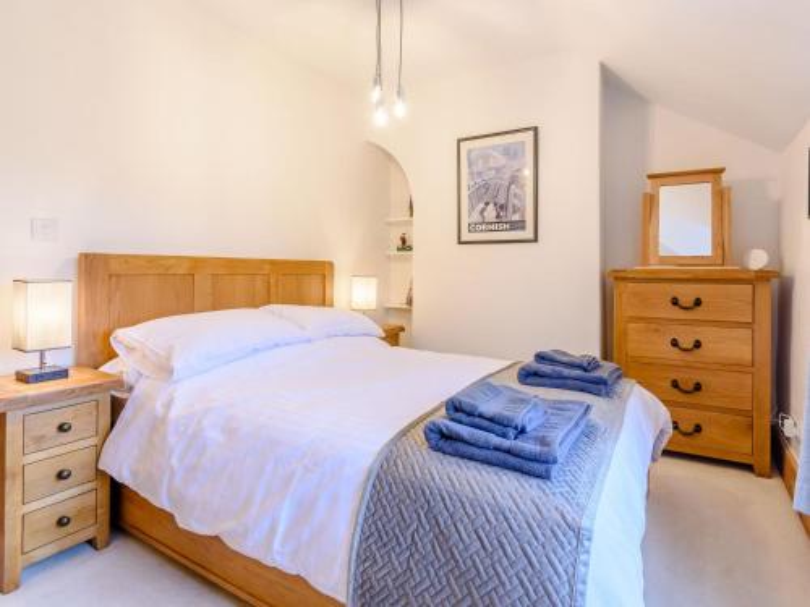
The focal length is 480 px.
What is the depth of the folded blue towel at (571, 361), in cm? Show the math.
Endpoints: (534, 354), (600, 365)
Physical size ~ 27.6 cm
Size in pixels = sqrt((600 - 534)**2 + (365 - 354)**2) = 67 px
Distance = focal length * physical size / size in pixels = 480 * 27.6 / 67 = 197.7 cm
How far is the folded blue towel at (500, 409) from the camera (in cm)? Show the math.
Endpoints: (452, 396), (540, 423)
Physical size ~ 24.9 cm
Size in pixels = sqrt((540 - 452)**2 + (423 - 396)**2) = 92 px
Distance = focal length * physical size / size in pixels = 480 * 24.9 / 92 = 129.9 cm
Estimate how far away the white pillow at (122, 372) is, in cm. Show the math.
Endpoints: (107, 361), (136, 383)
Physical size ~ 15.5 cm
Size in pixels = sqrt((136 - 107)**2 + (383 - 361)**2) = 36 px
Distance = focal length * physical size / size in pixels = 480 * 15.5 / 36 = 206.7 cm
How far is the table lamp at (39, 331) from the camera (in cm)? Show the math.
Endpoints: (42, 280), (42, 382)
Physical size ~ 39.0 cm
Size in pixels = 382 - 280 = 102 px
Distance = focal length * physical size / size in pixels = 480 * 39.0 / 102 = 183.5 cm
